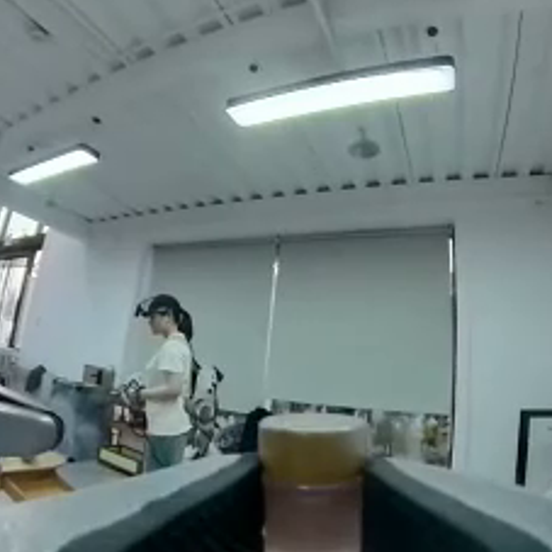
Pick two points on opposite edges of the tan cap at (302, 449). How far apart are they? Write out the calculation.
True span ≈ 3.2 cm
Opposite edges: (258, 449), (368, 449)
Apparent span = 368 − 258 = 110 px
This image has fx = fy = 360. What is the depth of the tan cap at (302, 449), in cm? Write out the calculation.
Distance from the camera = focal length × true span ÷ apparent span = 360 × 3.2 ÷ 110 = 10.5 cm
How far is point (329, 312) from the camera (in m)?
3.793
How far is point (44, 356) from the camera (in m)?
4.691
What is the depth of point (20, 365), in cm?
461.1
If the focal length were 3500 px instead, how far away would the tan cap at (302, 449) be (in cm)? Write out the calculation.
Distance from the camera = focal length × true span ÷ apparent span = 3500 × 3.2 ÷ 110 = 101.8 cm
